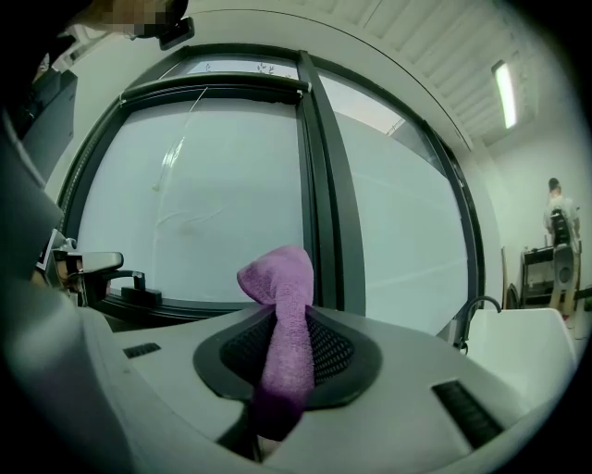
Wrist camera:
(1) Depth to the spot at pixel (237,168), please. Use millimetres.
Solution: about 347 millimetres
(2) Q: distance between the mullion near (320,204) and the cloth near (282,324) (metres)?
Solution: about 0.257 metres
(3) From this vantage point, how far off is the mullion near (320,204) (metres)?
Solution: about 0.302 metres
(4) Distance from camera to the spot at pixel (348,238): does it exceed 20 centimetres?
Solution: yes
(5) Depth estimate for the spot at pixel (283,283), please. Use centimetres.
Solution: about 10.7 centimetres
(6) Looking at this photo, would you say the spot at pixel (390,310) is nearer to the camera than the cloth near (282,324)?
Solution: no
